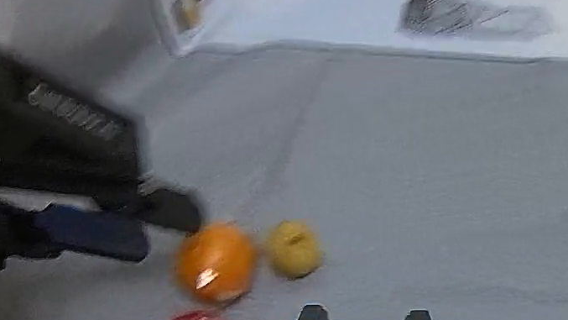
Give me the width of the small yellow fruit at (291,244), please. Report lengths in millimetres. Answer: about 25 mm
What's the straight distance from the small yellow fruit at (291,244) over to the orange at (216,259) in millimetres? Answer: about 37 mm
